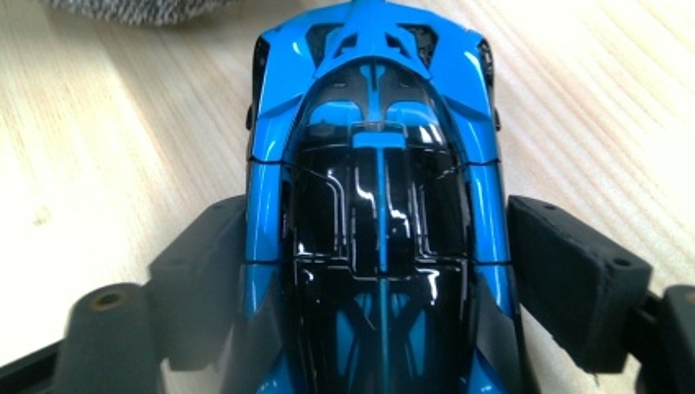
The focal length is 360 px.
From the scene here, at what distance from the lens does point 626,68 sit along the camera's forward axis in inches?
4.93

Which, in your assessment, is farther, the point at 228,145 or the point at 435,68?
the point at 228,145

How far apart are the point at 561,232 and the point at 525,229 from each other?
0.01 meters

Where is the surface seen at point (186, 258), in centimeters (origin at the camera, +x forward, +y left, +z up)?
(6.2, 2.8, -1.1)

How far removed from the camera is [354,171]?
0.247 feet

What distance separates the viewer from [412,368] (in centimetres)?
6.8

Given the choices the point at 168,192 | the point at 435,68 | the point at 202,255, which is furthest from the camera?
the point at 168,192

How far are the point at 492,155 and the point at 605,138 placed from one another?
0.07 metres

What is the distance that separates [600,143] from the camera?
0.12m

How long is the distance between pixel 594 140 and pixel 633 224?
2.9 cm

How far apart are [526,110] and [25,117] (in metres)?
0.17

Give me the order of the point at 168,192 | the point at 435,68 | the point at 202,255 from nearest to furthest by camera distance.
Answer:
the point at 202,255 < the point at 435,68 < the point at 168,192

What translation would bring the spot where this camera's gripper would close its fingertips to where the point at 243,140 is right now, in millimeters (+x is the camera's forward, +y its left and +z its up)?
(6, 43, 25)

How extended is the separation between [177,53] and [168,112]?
25 mm

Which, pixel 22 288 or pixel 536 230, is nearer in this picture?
pixel 536 230

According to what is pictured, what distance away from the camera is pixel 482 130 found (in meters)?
0.08

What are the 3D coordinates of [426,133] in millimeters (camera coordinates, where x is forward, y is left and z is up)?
(80, -18, 14)

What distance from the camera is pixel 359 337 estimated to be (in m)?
0.07

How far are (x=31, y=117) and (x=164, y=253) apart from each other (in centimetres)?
10.2

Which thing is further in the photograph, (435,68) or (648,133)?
(648,133)

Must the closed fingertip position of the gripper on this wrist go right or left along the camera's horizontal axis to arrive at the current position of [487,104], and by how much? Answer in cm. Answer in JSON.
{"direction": "right", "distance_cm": 2.4}

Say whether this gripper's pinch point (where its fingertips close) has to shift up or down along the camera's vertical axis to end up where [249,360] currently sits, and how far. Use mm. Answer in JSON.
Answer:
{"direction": "down", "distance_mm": 22}

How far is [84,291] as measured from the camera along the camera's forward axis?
0.10m

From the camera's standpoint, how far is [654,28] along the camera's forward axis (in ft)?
0.43

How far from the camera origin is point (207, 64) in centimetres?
12.8

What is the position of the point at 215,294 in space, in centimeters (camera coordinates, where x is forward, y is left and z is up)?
(6.8, 2.5, -1.9)

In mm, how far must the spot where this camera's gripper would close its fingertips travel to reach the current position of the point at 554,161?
61
